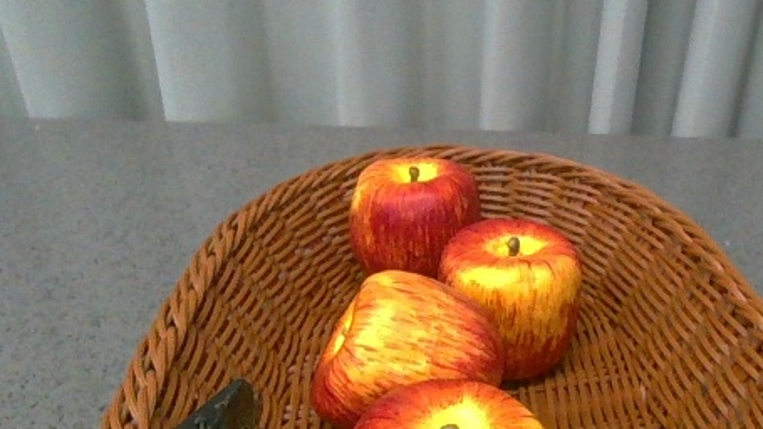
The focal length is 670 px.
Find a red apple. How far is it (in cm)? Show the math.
Pixel: (411, 203)
Opposite edges: (349, 217), (478, 217)
Apparent span = 478 - 349 = 129 px
Real span ≈ 6.5 cm
Depth = focal length · real span / apparent span = 670 · 6.5 / 129 = 33.8 cm
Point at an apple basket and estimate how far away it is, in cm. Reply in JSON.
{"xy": [676, 408], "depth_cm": 28.3}
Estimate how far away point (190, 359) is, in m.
0.254
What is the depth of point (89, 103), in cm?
65.2
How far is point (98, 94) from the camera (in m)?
0.654
